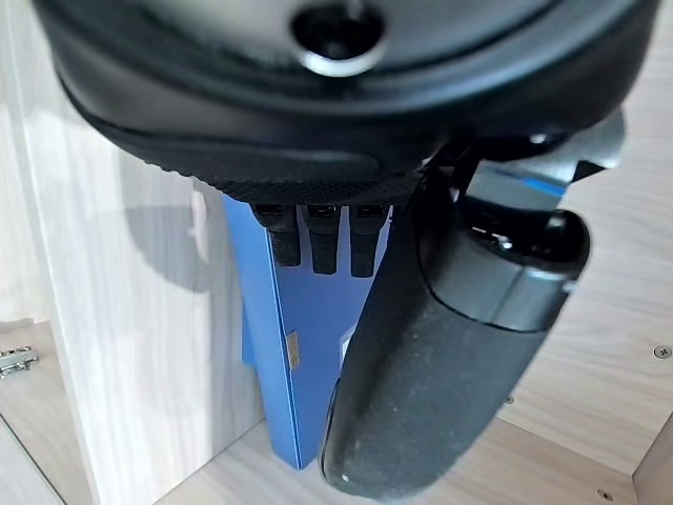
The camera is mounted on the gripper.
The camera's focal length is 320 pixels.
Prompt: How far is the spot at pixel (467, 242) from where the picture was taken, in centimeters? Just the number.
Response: 6.1

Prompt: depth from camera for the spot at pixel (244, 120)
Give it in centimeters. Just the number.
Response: 5.2

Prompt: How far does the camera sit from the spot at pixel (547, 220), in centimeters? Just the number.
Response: 6.4

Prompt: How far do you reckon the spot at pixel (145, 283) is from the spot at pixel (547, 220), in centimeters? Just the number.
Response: 22.6

